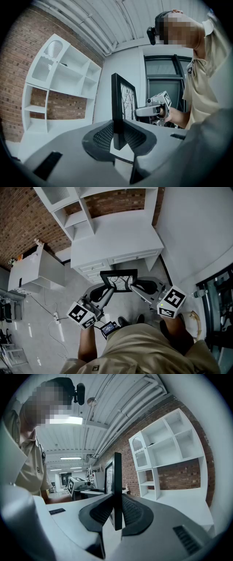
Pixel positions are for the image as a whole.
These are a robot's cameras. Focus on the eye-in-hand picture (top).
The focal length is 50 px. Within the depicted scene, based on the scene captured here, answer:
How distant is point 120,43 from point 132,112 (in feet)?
6.862

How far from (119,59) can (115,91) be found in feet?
5.330

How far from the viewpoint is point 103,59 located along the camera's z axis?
1.665 metres

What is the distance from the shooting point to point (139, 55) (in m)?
1.160

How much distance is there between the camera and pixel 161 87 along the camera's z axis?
986 mm

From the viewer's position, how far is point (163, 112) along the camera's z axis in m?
0.173

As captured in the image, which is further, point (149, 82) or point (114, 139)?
point (149, 82)

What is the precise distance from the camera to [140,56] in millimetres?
1114

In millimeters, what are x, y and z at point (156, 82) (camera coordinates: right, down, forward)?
(888, -252, 1063)

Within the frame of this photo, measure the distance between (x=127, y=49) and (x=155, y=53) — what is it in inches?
32.99

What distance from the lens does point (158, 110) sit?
17.0 centimetres

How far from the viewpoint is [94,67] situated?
109.2 cm

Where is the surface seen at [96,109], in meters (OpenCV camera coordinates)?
(-0.534, 0.416, 1.335)

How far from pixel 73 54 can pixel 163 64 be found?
1.992 metres

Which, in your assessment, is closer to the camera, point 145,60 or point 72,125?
point 72,125

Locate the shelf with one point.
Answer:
(61,80)

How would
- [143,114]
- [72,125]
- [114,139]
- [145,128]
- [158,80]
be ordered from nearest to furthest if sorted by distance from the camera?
[145,128] → [114,139] → [143,114] → [72,125] → [158,80]

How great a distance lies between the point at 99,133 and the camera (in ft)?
0.214
